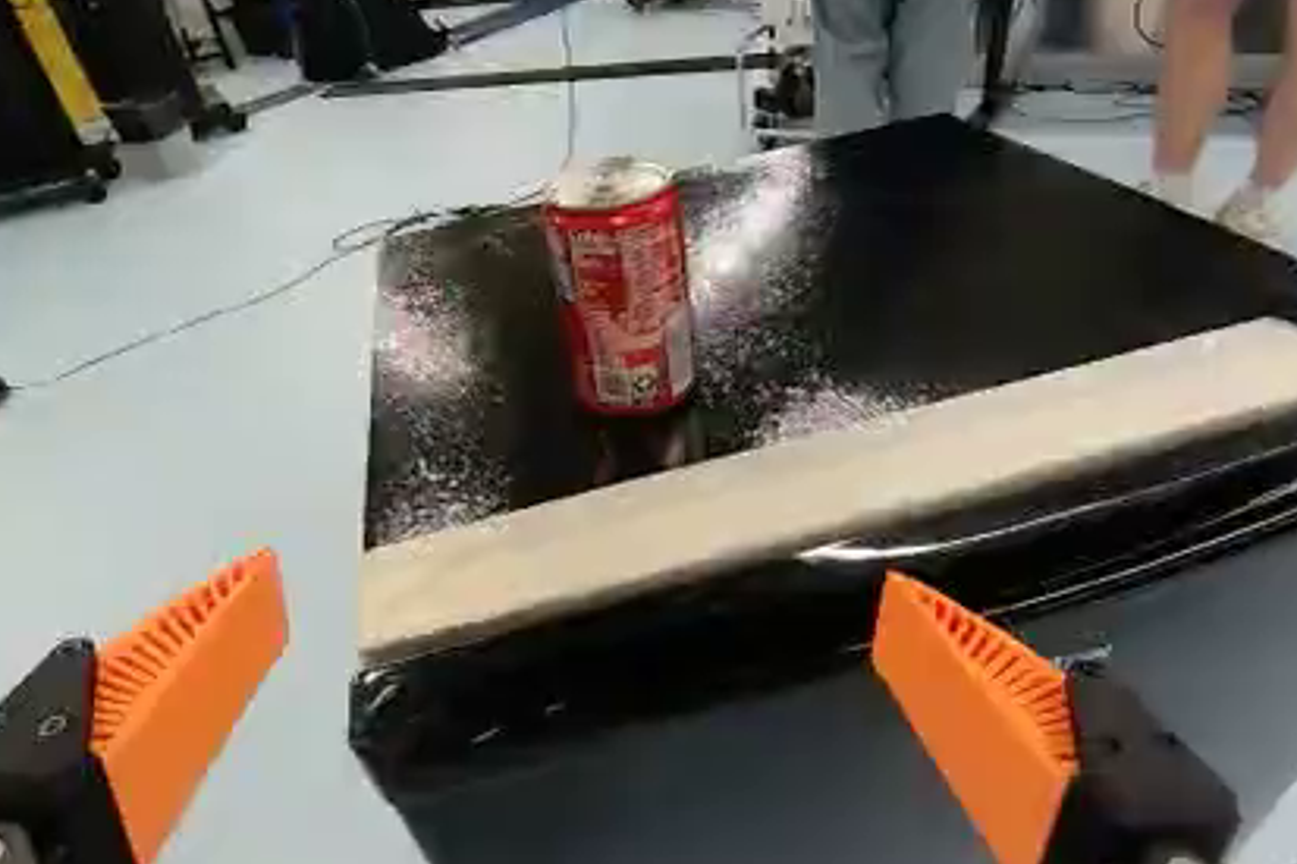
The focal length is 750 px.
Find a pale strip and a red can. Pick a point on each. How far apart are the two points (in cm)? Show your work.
Pale strip: pixel (491, 576), depth ~ 28.1 cm
Red can: pixel (610, 208), depth ~ 30.1 cm
Gap across the image ~ 15.0 cm
Depth gap = 30.1 - 28.1 = 2.0 cm
Straight-line distance = sqrt(gap across the image**2 + depth gap**2) = sqrt(15.0**2 + 2.0**2) = 15.1 cm
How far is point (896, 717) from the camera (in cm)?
27.9
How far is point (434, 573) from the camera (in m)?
0.29
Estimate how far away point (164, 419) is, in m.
1.96
